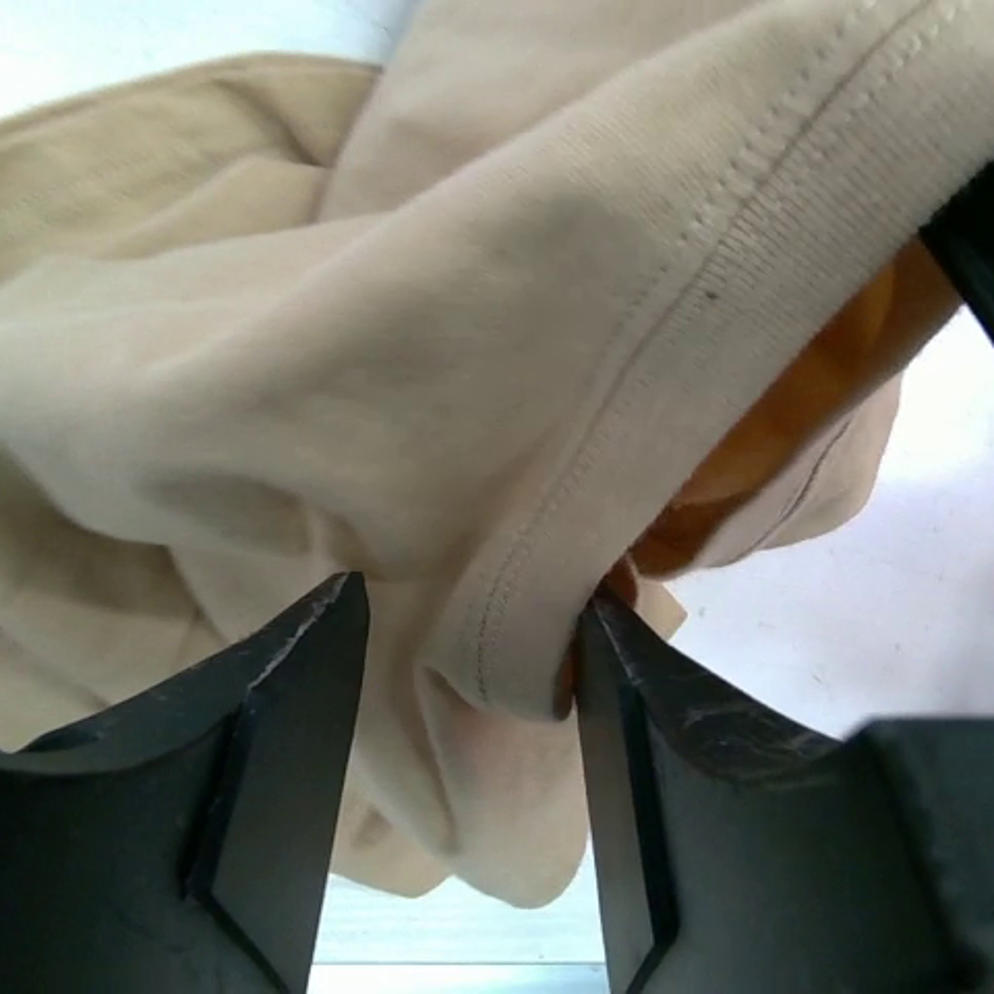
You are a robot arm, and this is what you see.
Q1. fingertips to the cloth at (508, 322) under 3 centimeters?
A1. No

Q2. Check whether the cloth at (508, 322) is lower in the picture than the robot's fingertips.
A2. No

